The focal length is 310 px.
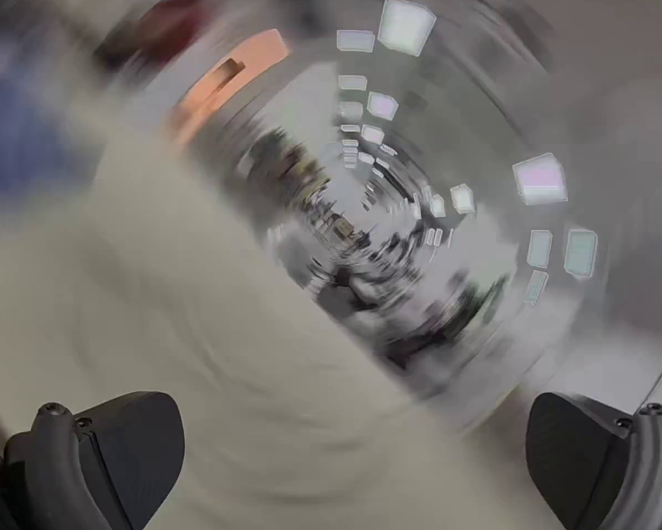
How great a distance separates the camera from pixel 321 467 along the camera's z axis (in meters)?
0.43

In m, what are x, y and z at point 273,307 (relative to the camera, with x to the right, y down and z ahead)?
(-0.182, 0.134, 0.980)

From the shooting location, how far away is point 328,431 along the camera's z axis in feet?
1.80

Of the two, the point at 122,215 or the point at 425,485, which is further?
the point at 122,215

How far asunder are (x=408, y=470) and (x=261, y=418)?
0.35 meters

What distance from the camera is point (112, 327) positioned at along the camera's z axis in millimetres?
379

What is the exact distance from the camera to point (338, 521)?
0.34 m

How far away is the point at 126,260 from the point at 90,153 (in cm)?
44.9

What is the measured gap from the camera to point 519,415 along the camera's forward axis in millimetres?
1118

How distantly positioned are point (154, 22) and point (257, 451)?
93.14 inches

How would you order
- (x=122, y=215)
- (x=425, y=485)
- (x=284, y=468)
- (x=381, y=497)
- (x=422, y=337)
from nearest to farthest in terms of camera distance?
(x=284, y=468) → (x=381, y=497) → (x=425, y=485) → (x=122, y=215) → (x=422, y=337)

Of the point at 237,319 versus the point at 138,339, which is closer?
the point at 138,339

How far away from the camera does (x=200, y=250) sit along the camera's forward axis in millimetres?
894

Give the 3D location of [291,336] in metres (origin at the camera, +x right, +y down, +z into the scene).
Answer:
(-0.112, 0.203, 0.872)

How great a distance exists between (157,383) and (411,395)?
3.258 feet

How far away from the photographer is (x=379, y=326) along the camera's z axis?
3.97 m

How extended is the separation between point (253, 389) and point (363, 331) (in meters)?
3.32

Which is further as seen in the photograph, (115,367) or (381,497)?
(381,497)

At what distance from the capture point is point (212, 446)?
1.124 ft

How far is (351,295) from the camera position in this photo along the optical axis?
4385 millimetres

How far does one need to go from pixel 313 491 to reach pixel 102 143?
1104 mm

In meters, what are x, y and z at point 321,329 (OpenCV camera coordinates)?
(-0.036, 0.236, 1.135)

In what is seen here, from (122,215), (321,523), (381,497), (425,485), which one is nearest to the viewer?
(321,523)
